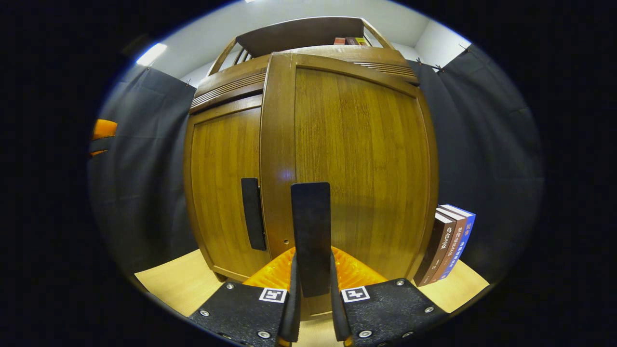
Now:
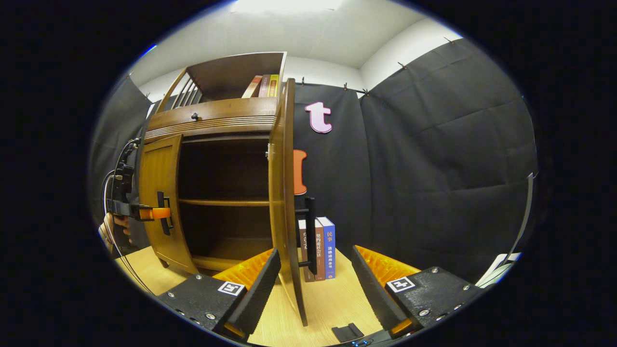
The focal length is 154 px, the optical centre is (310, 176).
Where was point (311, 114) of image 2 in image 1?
hidden
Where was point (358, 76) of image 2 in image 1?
[417, 53]
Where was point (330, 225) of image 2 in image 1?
[470, 216]
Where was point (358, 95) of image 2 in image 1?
[434, 71]
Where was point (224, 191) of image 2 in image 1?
hidden
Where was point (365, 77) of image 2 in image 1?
[425, 53]
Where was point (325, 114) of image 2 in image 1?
hidden
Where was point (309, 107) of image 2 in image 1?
hidden
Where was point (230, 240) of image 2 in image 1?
hidden
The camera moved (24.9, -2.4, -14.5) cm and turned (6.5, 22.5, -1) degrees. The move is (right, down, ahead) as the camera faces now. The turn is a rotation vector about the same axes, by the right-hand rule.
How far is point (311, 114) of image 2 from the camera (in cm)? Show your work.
In image 1: hidden, so can't triangulate
Depth: about 107.6 cm
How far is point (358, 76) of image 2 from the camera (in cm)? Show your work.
In image 1: (417, 53)
Lens distortion: too large to triangulate
Depth: about 185.2 cm
